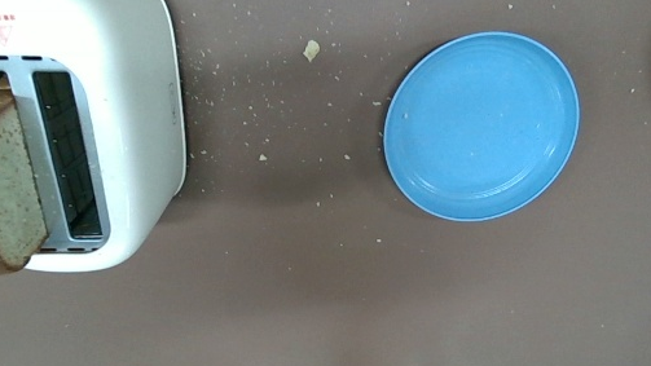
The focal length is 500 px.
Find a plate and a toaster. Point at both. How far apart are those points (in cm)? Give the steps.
Plate: at (483, 118), depth: about 51.5 cm
Toaster: at (77, 31), depth: about 32.1 cm
Offset in the image plane: about 32.2 cm
Depth offset = 51.5 - 32.1 = 19.4 cm
Distance = sqrt(offset in the image plane^2 + depth offset^2) = sqrt(32.2^2 + 19.4^2) = 37.6 cm
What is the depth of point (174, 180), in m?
0.48
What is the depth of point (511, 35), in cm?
46.2
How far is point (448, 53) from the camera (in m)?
0.48
